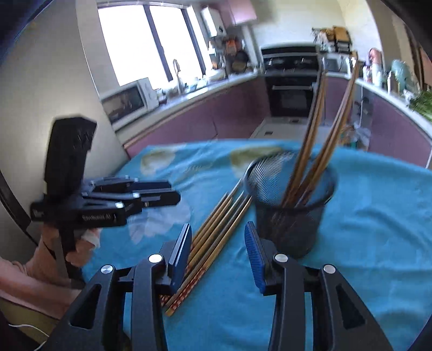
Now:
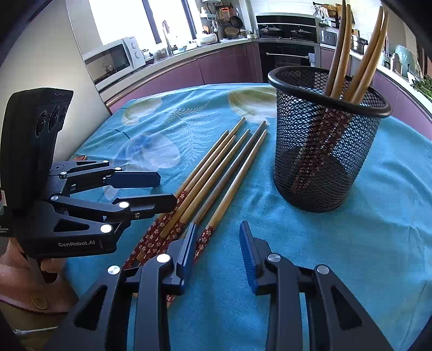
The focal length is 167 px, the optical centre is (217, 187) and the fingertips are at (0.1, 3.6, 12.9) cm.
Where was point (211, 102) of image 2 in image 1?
[215, 161]
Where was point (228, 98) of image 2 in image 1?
[229, 158]
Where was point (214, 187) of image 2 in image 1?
[214, 240]
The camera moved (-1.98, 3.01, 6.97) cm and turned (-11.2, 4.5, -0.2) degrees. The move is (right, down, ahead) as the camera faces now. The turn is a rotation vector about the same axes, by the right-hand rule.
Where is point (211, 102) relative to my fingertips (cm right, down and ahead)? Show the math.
Match in image 1: (215, 161)
Lens distortion: too large to triangulate
Depth ≈ 28.0 cm
Right of the camera ≈ -1.1 cm
Down from the camera ≈ -15.7 cm
Offset = (right, down, depth) - fingertips = (-1.1, -15.7, 28.0) - (0.1, 3.6, 12.9) = (-1.2, -19.3, 15.1) cm
Between the fingers? no
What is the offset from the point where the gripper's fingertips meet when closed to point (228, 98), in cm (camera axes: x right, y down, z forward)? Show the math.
Match in image 1: (229, 158)
Lens distortion: too large to triangulate
Depth ≈ 27.6 cm
Right of the camera ≈ 2.1 cm
Down from the camera ≈ -16.3 cm
Offset = (right, down, depth) - fingertips = (2.1, -16.3, 27.6) - (0.1, 3.6, 12.9) = (2.0, -19.9, 14.7) cm
Between the fingers? no
